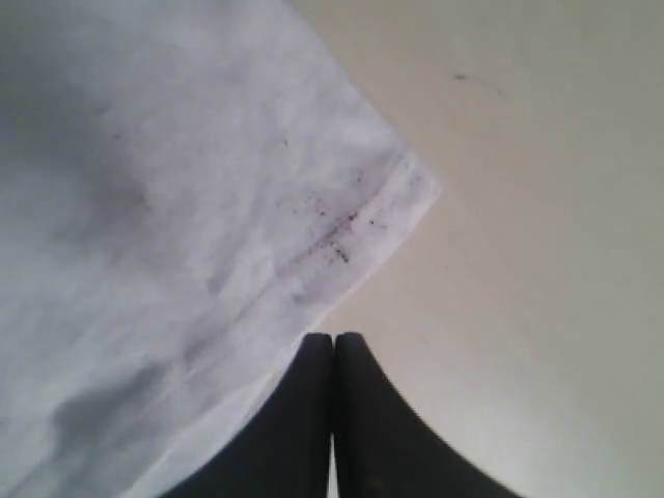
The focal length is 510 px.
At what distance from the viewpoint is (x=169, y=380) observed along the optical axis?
0.157 meters

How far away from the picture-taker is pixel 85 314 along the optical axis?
0.145 m

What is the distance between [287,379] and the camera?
0.305 ft

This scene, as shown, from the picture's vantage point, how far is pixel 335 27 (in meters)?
0.169

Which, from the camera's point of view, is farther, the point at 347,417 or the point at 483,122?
the point at 483,122

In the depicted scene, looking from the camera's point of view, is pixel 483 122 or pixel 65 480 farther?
pixel 483 122

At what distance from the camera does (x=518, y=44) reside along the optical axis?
0.200 meters

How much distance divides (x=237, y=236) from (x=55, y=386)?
6.5 centimetres

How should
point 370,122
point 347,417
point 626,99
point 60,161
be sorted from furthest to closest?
point 626,99
point 370,122
point 60,161
point 347,417

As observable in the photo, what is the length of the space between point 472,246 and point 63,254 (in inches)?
5.54

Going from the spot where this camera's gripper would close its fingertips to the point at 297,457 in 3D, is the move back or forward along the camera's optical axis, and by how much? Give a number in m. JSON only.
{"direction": "back", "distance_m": 0.051}

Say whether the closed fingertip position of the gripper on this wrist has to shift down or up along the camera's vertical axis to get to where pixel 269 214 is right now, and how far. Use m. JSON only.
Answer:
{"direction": "up", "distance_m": 0.037}

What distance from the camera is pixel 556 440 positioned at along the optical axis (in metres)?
0.228

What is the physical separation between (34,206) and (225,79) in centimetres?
6.4

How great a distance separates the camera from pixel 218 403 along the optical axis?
0.162 m

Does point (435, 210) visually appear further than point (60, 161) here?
Yes

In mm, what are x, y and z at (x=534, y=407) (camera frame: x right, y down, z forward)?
(87, 76, 220)

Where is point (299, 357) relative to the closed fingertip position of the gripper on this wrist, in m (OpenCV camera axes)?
(-0.006, -0.006, -0.019)

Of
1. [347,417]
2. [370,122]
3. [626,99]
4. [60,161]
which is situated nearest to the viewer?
[347,417]

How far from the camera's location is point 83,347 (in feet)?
0.478

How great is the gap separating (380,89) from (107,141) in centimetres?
9.0

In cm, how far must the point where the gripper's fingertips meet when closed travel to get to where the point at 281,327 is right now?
5.2

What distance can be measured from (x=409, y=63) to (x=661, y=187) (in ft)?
0.478

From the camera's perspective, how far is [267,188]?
0.163m

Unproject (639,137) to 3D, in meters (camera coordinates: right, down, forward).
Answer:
(0.139, -0.041, 0.233)

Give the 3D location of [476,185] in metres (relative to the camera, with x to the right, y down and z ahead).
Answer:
(0.056, -0.017, 0.197)

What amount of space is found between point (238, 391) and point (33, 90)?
105 mm
